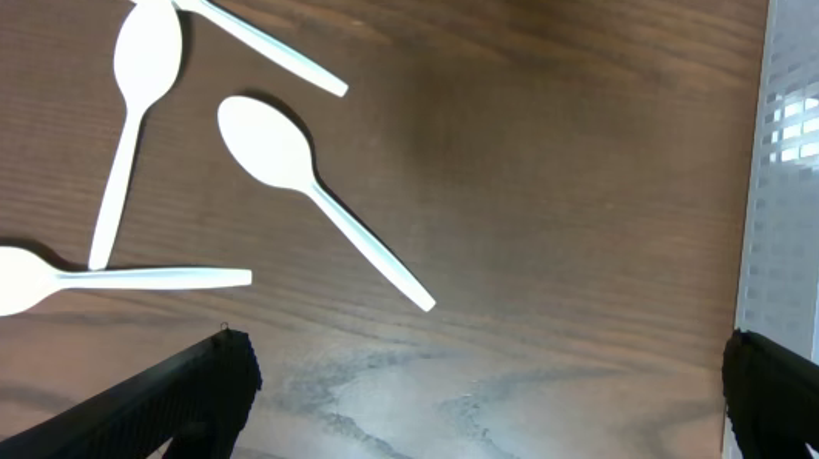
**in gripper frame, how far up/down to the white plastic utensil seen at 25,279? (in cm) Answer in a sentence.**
Go 9.9 centimetres down.

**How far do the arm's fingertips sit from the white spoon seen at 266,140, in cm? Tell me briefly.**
Roughly 24.5 centimetres.

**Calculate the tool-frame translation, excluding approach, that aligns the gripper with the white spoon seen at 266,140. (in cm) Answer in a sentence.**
Move the gripper 12.9 centimetres left and 3.6 centimetres down.

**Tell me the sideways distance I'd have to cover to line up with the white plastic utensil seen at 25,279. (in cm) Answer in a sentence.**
I'd say 25.7 centimetres left.

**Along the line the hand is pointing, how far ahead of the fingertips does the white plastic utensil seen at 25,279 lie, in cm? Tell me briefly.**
Close to 15.4 centimetres.

